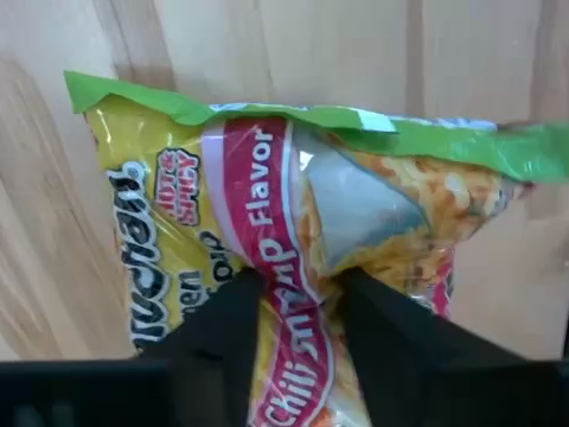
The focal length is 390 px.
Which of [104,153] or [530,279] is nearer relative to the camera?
[104,153]

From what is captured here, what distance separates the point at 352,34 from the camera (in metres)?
0.10

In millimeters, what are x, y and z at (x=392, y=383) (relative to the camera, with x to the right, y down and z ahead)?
(20, 32, 73)

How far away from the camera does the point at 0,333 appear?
134mm

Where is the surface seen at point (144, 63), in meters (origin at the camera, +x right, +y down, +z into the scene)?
(-0.037, -0.039, 0.098)

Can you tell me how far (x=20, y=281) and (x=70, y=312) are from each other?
2.0cm

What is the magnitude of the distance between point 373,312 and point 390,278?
0.063 ft

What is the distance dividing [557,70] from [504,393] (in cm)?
9.9

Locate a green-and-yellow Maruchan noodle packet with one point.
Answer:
(178, 203)

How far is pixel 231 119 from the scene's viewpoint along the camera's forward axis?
90 mm

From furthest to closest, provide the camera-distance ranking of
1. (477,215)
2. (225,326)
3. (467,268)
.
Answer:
(467,268) > (477,215) > (225,326)

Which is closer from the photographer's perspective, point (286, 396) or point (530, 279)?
point (286, 396)

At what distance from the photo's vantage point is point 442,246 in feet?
0.31

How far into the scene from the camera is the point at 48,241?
0.12 m

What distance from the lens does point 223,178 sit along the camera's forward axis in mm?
88

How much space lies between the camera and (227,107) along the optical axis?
3.51 inches

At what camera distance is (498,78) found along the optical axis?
0.11m

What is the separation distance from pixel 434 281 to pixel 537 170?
0.04 meters
